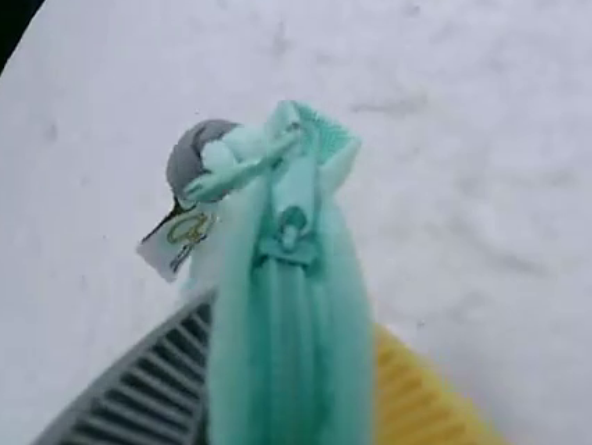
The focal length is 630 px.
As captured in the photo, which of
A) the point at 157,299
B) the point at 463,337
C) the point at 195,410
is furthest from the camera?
the point at 157,299

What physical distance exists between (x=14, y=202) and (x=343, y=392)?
1.074 ft

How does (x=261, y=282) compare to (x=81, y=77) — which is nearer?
(x=261, y=282)

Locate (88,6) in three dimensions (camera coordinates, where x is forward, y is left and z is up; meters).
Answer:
(0.419, 0.139, 0.145)

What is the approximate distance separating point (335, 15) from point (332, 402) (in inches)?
8.60

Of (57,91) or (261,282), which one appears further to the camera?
(57,91)

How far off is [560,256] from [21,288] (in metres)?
0.273

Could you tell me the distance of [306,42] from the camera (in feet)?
0.936

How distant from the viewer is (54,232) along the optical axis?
1.119 ft

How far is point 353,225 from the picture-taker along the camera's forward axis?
229mm

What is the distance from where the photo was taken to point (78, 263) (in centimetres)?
31.8

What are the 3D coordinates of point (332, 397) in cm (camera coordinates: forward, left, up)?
(10.1, -0.6, -2.7)

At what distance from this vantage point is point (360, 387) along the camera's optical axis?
0.337 ft

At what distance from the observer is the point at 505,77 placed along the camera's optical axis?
21.6cm

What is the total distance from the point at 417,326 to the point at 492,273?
2.9cm

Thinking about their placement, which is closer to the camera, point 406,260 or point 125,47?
point 406,260

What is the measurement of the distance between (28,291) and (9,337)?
0.079ft

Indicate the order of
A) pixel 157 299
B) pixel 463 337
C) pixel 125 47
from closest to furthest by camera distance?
1. pixel 463 337
2. pixel 157 299
3. pixel 125 47

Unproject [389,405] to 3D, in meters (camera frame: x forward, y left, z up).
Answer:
(0.103, -0.015, -0.029)

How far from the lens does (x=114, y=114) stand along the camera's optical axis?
13.91 inches

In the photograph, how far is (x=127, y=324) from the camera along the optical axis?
279mm

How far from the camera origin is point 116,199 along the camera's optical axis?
0.322 metres

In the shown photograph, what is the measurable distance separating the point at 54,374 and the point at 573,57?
254 mm
